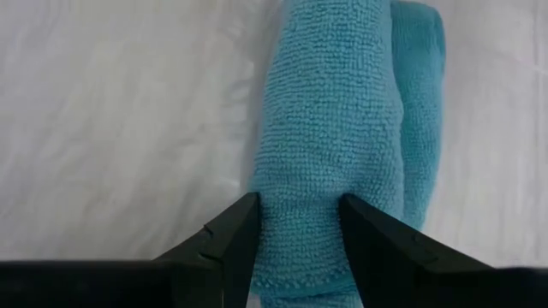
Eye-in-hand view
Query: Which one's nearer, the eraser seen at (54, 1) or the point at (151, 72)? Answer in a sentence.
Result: I can't see the eraser here.
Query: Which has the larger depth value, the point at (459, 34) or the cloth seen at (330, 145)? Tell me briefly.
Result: the point at (459, 34)
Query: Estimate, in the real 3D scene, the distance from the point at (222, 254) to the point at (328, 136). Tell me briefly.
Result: approx 53 mm
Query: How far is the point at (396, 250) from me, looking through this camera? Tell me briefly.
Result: 66 mm or so.
